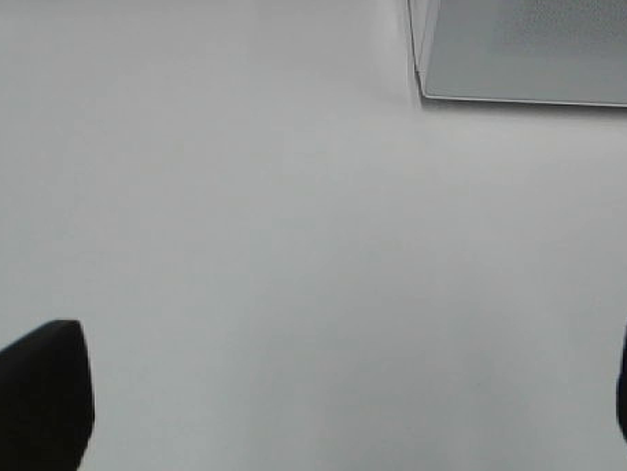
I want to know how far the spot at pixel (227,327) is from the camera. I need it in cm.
It's about 38.5 centimeters away.
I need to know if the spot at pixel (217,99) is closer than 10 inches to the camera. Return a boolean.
False
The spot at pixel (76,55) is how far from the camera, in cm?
Roughly 53.3 centimeters.
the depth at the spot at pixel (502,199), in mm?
Close to 443 millimeters.
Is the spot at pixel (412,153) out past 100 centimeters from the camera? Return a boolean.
False
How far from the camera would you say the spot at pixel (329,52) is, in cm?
The camera is 54.2 centimeters from the spot at pixel (329,52).
